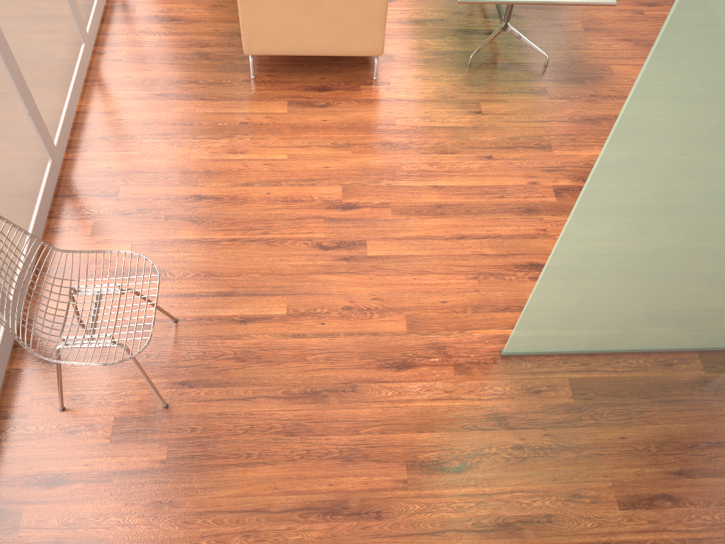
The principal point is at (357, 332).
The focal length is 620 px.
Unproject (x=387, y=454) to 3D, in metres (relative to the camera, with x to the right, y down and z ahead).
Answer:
(0.13, 0.52, 2.69)

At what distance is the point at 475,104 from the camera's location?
3.95m

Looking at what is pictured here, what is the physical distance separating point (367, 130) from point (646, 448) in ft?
7.67

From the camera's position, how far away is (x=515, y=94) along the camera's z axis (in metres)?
4.02

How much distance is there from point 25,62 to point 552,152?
2890mm

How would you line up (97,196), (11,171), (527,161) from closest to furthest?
1. (11,171)
2. (97,196)
3. (527,161)

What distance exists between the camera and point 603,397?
289 cm

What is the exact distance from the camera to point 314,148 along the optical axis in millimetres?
3664

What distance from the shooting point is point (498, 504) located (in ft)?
8.53

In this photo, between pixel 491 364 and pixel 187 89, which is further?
pixel 187 89

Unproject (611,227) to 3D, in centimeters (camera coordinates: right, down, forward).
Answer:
(90, -37, 222)

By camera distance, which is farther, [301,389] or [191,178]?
[191,178]

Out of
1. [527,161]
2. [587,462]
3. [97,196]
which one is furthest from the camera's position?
[527,161]

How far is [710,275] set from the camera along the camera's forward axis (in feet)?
8.21

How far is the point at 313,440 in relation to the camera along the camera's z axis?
271 cm

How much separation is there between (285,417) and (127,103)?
230cm

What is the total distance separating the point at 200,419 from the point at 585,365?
1805 millimetres

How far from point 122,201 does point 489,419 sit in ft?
7.34

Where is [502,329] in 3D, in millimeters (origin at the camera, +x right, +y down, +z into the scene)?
(707, -18, 3062)

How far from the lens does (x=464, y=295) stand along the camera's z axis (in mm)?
3160

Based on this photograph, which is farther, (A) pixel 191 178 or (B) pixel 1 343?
(A) pixel 191 178

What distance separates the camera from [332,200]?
345cm

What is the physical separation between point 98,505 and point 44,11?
258 cm
